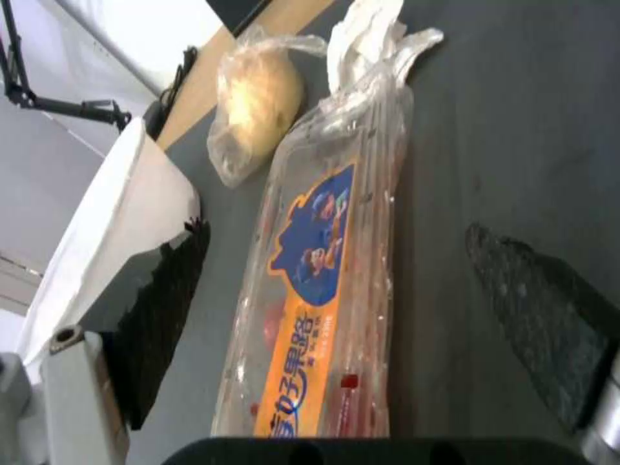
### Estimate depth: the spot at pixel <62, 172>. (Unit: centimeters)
102.4 centimeters

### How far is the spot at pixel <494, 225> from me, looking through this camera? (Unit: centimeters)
15.6 centimeters

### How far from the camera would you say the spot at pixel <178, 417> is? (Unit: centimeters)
27.9 centimeters

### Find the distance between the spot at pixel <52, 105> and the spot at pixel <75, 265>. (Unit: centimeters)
48.0 centimeters

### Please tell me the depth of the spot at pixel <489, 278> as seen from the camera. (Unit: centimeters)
11.0 centimeters

